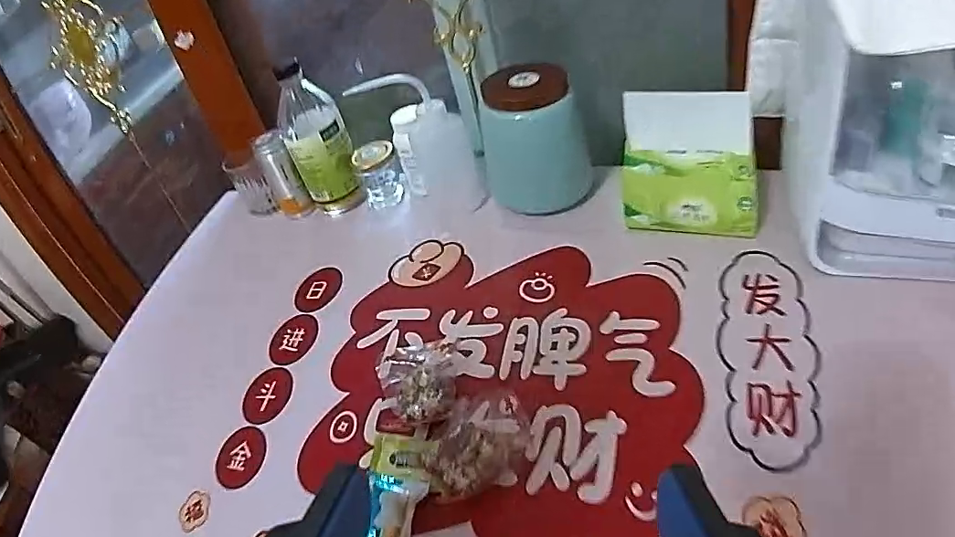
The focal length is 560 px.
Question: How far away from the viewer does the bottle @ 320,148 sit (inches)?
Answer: 22.7 inches from the camera.

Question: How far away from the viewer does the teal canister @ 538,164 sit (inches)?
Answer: 20.7 inches from the camera.

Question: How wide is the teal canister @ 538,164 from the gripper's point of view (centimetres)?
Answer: 9.9 centimetres

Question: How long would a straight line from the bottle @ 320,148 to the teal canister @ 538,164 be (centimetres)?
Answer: 24.9 centimetres or so.

